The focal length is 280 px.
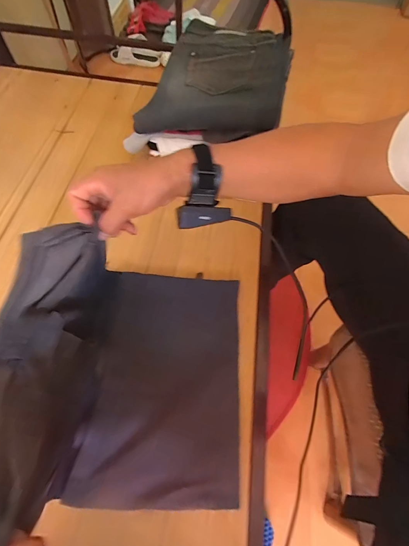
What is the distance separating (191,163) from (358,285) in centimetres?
33.8

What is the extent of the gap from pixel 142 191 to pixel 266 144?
0.157 meters

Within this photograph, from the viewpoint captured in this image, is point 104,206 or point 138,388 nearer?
point 104,206

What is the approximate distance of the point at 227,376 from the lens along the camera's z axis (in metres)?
0.443

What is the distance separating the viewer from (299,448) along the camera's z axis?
0.713m

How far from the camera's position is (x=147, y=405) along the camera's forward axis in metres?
0.411

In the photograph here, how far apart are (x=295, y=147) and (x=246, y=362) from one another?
0.317m

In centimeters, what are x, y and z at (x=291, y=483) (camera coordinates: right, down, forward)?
(19.9, 47.7, 68.2)

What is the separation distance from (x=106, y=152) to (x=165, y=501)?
64.6 centimetres

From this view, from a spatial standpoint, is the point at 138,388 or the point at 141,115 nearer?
the point at 138,388

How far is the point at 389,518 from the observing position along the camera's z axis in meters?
0.359

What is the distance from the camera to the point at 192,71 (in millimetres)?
516

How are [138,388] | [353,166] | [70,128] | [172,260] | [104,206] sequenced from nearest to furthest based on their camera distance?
[353,166] < [104,206] < [138,388] < [172,260] < [70,128]

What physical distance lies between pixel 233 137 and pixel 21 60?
1.215 m

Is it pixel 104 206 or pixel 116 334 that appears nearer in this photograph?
pixel 104 206

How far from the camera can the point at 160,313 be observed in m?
0.459

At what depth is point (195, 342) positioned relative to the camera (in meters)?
0.455

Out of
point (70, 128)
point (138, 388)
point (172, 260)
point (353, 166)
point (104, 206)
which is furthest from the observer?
point (70, 128)

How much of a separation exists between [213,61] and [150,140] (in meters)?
0.198

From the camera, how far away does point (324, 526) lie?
2.183 feet

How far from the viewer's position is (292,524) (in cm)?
65.5

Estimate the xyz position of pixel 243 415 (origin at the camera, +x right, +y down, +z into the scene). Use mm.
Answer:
(57, 202, 421)

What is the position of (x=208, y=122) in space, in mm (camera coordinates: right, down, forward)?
(7, -268, 477)
